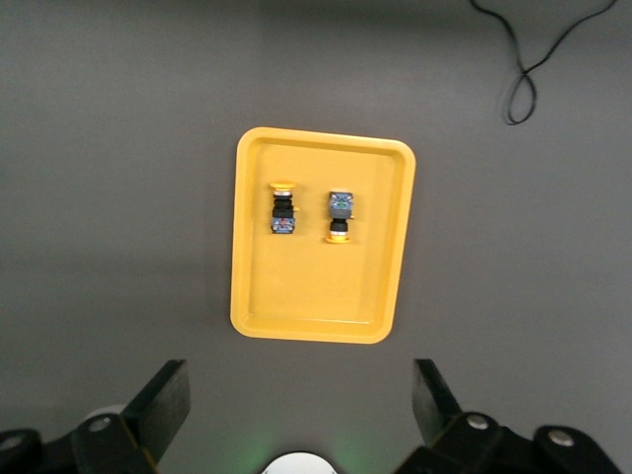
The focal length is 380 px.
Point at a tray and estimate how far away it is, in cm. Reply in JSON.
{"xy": [311, 286], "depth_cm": 64.4}
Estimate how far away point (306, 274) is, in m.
0.638
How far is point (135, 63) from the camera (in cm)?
55.4
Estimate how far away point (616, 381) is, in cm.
71.6
